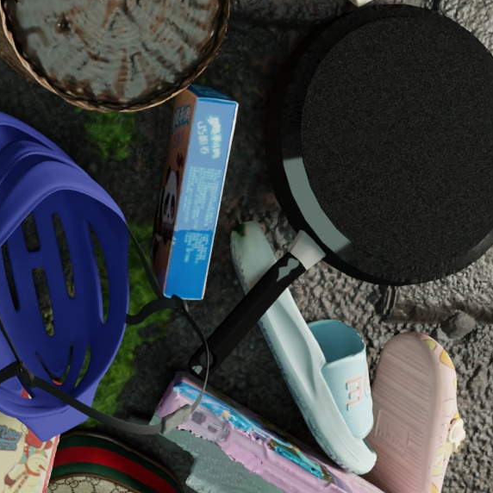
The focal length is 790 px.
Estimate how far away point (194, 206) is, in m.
0.591
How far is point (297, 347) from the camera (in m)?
0.621
